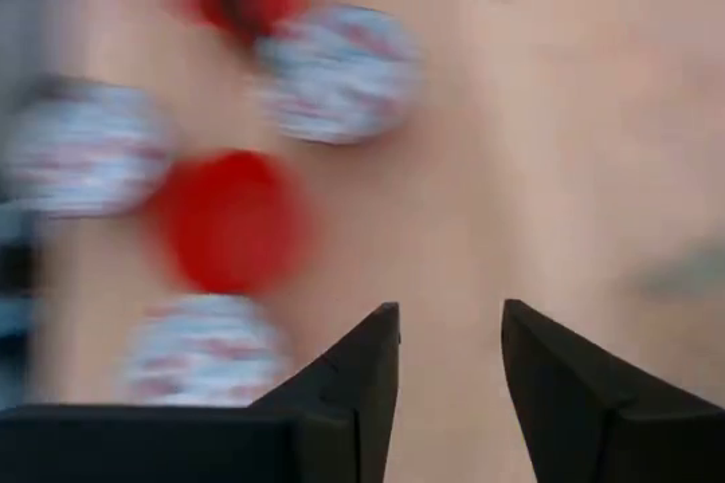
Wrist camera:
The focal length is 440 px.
The gripper's remaining advance to be level with the plain red mini bowl seen at x=231, y=213 is 10.6 in.
The TCP must translate sideways to align with the plain red mini bowl seen at x=231, y=213, by 6.5 in left.
